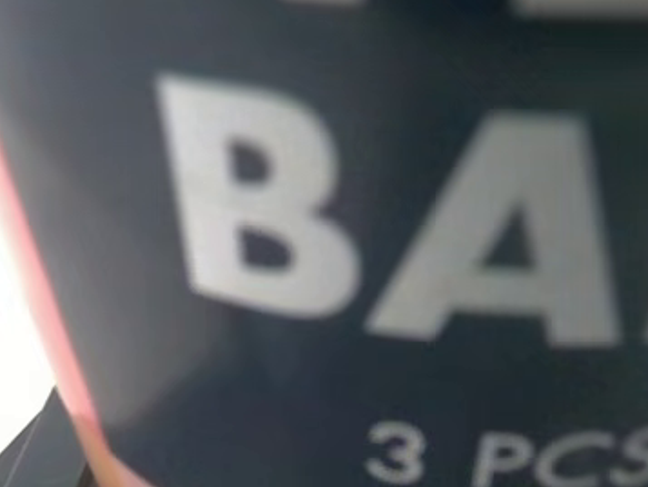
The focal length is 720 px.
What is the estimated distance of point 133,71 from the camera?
0.133 ft

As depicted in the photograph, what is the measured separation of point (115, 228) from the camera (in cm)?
4.6

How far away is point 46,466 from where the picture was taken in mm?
60

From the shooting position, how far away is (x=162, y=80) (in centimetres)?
4.0

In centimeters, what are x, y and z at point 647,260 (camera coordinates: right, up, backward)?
(1.8, -0.1, -4.0)

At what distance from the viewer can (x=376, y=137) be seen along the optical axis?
0.04 meters

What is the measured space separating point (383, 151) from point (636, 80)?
0.01m

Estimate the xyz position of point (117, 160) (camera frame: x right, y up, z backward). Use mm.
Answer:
(-12, 5, -44)

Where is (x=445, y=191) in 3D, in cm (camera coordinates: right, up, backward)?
(0.7, 0.3, -3.9)

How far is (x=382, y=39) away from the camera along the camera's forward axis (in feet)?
0.12

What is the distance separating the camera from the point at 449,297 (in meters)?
0.04

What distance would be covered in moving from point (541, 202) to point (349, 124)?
0.44 inches

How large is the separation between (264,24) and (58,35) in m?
0.01

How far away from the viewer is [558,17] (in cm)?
3.5

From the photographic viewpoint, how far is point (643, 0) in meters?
0.03

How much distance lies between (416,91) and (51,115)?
0.88 inches

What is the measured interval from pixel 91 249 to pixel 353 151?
20mm
